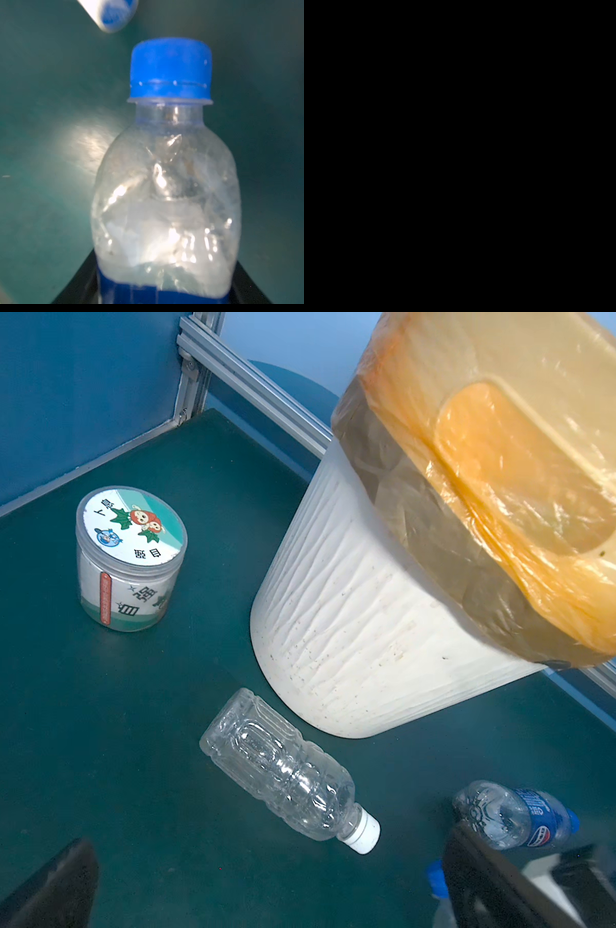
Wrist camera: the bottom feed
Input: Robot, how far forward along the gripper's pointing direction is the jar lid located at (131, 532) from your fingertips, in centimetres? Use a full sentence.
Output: Moving straight along its axis, the tool tip reaches the level of the jar lid located at (131, 532) after 20.5 cm.
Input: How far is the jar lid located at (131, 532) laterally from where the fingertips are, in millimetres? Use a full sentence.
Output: Lining my fingers up with the jar lid located at (131, 532) takes a sideways move of 101 mm left.
